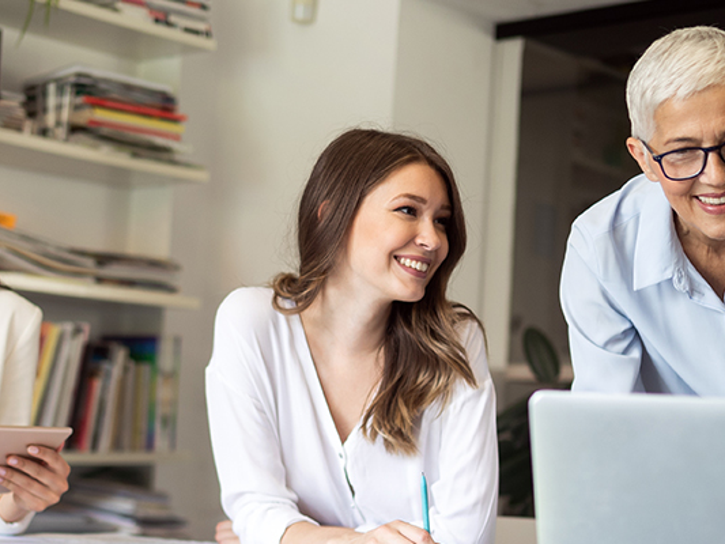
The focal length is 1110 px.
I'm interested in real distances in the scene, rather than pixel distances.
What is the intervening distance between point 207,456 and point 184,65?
1.17 metres

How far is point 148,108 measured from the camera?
115 inches

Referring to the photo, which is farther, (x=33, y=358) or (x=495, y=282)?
(x=495, y=282)

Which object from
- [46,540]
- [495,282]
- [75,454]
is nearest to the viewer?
[46,540]

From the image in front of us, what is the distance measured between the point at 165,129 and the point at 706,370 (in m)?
1.72

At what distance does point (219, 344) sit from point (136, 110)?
4.31ft

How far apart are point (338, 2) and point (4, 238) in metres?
1.25

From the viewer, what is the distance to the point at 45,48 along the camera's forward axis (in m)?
3.02

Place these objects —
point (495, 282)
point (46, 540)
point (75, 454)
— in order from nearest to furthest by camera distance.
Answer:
point (46, 540)
point (75, 454)
point (495, 282)

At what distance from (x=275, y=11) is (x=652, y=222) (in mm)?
1993

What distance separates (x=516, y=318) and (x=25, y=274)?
1.44m

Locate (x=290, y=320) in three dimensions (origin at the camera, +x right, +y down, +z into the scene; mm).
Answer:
(-116, 77, 1765)

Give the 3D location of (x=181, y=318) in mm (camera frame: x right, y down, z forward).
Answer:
(-542, 140, 3287)

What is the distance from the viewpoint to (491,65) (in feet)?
11.2

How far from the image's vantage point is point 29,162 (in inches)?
112

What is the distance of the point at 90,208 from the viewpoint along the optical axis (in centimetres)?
314

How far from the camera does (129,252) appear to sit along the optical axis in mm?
3234

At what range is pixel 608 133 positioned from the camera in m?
3.27

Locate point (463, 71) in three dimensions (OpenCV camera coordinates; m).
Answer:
(0.30, -0.59, 3.30)

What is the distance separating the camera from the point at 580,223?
1.75 meters

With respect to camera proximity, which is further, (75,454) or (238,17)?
(238,17)

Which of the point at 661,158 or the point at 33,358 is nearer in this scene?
the point at 661,158

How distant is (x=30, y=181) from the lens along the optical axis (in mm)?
2972
